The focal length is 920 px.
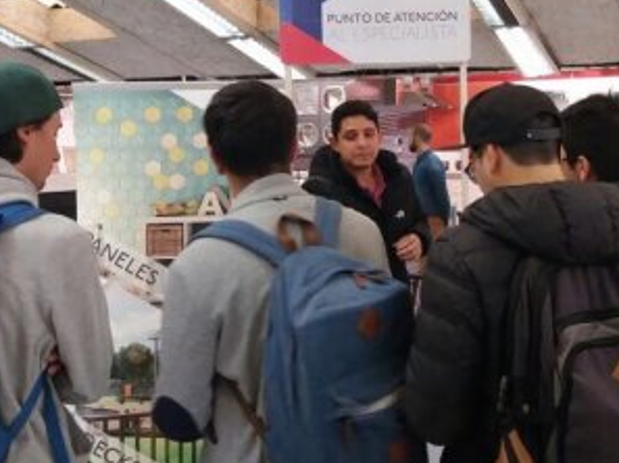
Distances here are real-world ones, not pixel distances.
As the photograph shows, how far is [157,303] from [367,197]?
2.99 ft

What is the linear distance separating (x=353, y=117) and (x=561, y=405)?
2.19 metres

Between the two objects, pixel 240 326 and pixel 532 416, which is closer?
pixel 532 416

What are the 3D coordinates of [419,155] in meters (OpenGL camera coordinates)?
(0.51, 0.35, -4.23)

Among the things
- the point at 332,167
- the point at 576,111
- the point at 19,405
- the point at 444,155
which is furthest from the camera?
the point at 444,155

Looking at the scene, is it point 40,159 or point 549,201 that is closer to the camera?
point 549,201

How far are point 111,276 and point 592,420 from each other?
2.71 meters

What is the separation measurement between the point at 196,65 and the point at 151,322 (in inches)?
348

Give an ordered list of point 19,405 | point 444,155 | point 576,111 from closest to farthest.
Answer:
point 19,405, point 576,111, point 444,155

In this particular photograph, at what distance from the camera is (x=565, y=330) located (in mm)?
1278

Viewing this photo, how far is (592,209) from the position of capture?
1306 mm

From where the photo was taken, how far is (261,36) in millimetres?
11150

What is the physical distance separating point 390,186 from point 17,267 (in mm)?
2094

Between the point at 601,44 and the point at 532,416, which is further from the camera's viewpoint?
the point at 601,44

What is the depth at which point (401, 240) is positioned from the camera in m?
3.41

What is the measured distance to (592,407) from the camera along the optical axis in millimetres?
1230

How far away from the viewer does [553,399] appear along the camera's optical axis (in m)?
1.28

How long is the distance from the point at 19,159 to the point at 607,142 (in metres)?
1.15

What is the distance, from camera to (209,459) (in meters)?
1.65

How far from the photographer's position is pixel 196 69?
40.2ft

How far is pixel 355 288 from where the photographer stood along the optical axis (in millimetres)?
1520

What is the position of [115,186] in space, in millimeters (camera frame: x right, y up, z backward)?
(-763, 183, -3724)

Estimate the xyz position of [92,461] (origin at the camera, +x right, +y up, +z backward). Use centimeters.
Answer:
(-85, -90, -385)
